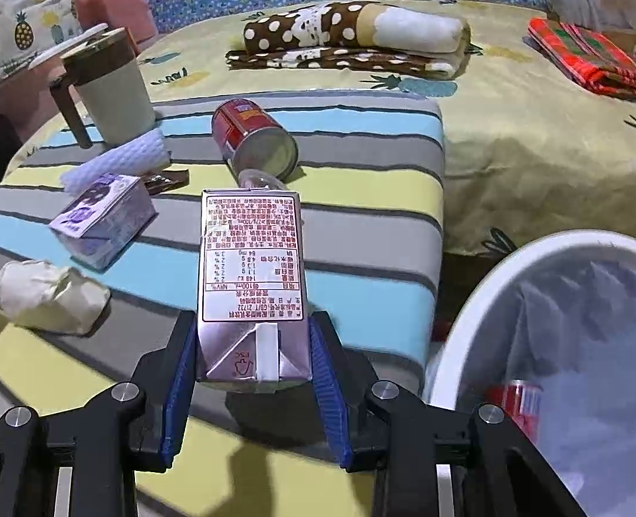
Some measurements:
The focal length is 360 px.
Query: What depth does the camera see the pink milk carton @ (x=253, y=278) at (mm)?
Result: 116 mm
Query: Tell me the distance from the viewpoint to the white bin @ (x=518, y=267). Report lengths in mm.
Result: 187 mm
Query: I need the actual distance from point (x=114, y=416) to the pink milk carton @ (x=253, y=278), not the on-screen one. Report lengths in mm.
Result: 63 mm
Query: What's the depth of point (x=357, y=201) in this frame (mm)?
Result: 251 mm
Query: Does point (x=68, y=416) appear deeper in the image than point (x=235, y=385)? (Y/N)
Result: N
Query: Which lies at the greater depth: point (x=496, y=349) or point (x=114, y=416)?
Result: point (x=496, y=349)
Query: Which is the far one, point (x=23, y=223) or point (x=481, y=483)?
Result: point (x=23, y=223)
